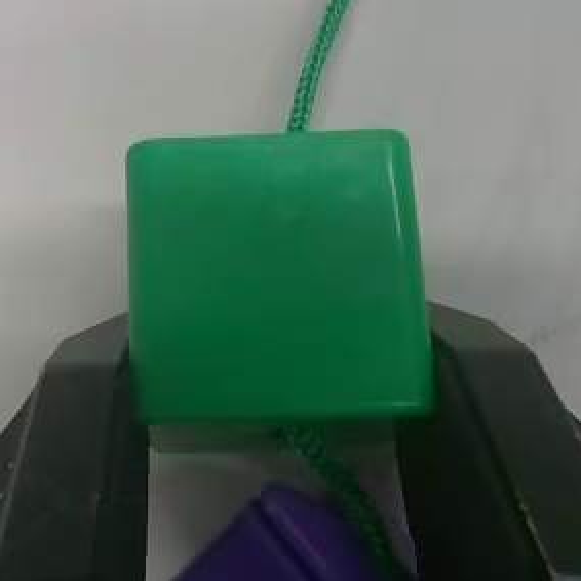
**Let's figure out how wide the green block seen at (280, 306) is. [millimeters] Tell me briefly.**
28 mm or so.

